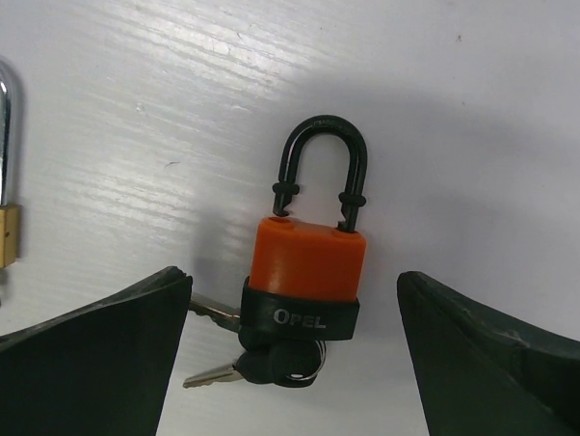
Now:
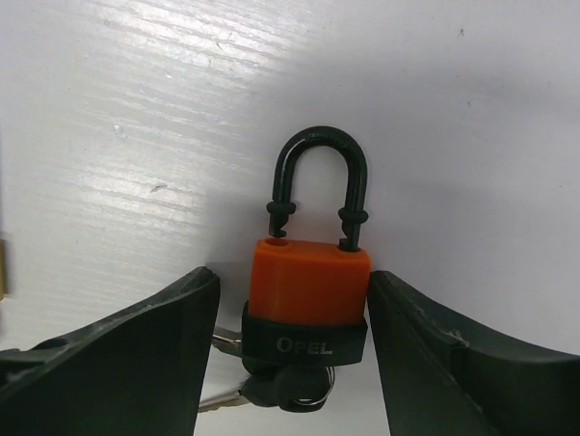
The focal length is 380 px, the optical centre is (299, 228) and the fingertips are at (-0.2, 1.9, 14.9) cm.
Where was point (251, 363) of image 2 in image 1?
[248, 337]
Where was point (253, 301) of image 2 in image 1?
[254, 274]
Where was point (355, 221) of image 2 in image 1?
[353, 204]
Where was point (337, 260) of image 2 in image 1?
[336, 240]
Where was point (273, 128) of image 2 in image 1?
[283, 115]
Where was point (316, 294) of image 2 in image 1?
[314, 269]
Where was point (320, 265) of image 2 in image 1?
[319, 241]
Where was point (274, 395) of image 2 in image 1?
[267, 370]
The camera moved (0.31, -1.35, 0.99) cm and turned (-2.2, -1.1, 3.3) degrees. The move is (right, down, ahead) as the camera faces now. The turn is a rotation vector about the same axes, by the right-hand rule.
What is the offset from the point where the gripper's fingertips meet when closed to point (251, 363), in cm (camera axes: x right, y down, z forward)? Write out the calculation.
Same point in image 1: (248, 337)
Lens distortion: small
Corrected for the turn = (248, 337) rotated by (2.2, 1.1, -3.3) degrees = (262, 324)
Shift in y = 324 - 363 = -39 px
Pixels from centre = 324 - 228 = 96 px
Depth = (focal length * move down - pixels from centre * move ahead) / shift = (380 * (-1.35) - 96 * 0.99) / (-39) = (-513 - 95.04) / (-39) = -608.04 / (-39) = 15.6 cm
Right of the camera = (x - centre x) * depth / focal length = (251 - 299) * 15.6 / 380 = -2.0 cm
Down from the camera = (y - centre y) * depth / focal length = (363 - 228) * 15.6 / 380 = 5.5 cm
From the fingertips = (right, down, depth) - fingertips = (-2.0, 5.5, 15.6) - (-0.2, 1.9, 14.9) = (-1.8, 3.6, 0.7) cm
Would the fingertips close on that exact spot? no
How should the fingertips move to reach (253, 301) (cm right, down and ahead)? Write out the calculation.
Same point in image 1: (254, 274)
Lens distortion: small
Corrected for the turn = (254, 274) rotated by (2.2, 1.1, -3.3) degrees = (264, 261)
Shift in y = 261 - 301 = -40 px
Pixels from centre = 261 - 228 = 33 px
Depth = (focal length * move down - pixels from centre * move ahead) / shift = (380 * (-1.35) - 33 * 0.99) / (-40) = (-513 - 32.67) / (-40) = -545.67 / (-40) = 13.6 cm
Right of the camera = (x - centre x) * depth / focal length = (253 - 299) * 13.6 / 380 = -1.6 cm
Down from the camera = (y - centre y) * depth / focal length = (301 - 228) * 13.6 / 380 = 2.6 cm
From the fingertips = (right, down, depth) - fingertips = (-1.6, 2.6, 13.6) - (-0.2, 1.9, 14.9) = (-1.4, 0.7, -1.3) cm
Would the fingertips close on that exact spot? yes
